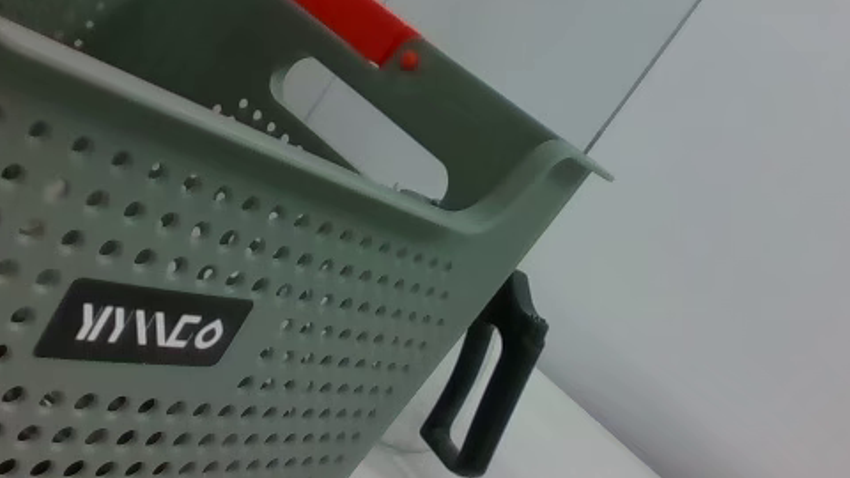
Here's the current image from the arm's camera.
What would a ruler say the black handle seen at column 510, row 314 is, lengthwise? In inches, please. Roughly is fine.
4
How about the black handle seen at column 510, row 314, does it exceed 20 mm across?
yes
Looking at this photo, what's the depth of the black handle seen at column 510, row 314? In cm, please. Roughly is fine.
55
